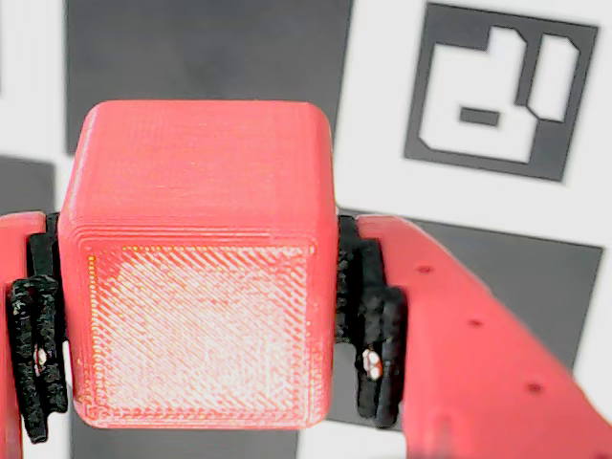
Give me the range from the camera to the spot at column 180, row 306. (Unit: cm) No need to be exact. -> 9 centimetres
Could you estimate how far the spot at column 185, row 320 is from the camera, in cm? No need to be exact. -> 10 centimetres
